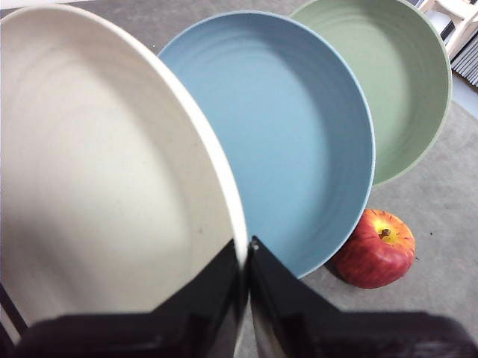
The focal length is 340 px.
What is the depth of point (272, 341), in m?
0.084
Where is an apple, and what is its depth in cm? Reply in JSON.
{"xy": [376, 250], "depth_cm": 30.0}
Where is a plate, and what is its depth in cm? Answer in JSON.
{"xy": [104, 172], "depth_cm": 16.6}
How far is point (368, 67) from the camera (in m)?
0.342
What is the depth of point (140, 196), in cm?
16.1
